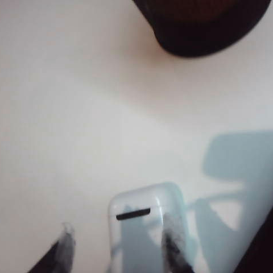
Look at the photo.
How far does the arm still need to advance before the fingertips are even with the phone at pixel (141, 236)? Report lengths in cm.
2.4 centimetres.
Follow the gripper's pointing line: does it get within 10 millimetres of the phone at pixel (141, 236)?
Nope.
